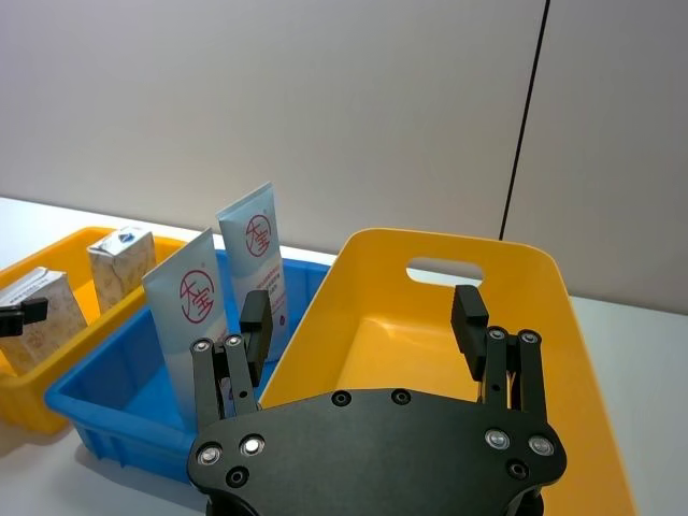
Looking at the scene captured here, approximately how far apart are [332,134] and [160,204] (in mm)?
328

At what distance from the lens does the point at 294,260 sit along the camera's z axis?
46.6 centimetres

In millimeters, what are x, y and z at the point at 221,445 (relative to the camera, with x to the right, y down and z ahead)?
(-33, 50, 111)

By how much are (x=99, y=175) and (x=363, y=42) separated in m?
0.487

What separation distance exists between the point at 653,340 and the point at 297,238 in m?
0.456

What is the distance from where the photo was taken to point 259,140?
1.816 feet

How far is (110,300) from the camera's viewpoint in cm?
44.6

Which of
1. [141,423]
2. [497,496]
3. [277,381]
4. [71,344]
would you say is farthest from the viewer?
[71,344]

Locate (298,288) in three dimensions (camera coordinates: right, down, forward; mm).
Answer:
(-53, 36, 466)

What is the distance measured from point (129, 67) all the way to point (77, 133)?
0.166m

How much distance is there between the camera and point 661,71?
380 millimetres

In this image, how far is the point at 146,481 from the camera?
323mm

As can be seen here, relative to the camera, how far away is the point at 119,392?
370 millimetres

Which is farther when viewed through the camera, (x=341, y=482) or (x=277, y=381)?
(x=277, y=381)

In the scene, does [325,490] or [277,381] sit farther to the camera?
[277,381]

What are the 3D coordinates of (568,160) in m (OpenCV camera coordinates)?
(0.235, -0.101, 0.445)

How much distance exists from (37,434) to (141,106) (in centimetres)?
42.6

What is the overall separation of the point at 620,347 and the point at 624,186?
17.1 cm

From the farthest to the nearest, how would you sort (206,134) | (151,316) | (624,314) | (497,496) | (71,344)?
(206,134)
(624,314)
(151,316)
(71,344)
(497,496)

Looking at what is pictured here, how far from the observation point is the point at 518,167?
46.5 centimetres

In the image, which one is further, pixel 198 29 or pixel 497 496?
pixel 198 29

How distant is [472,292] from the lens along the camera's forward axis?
0.573ft

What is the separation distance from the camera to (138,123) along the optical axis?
1.966 feet
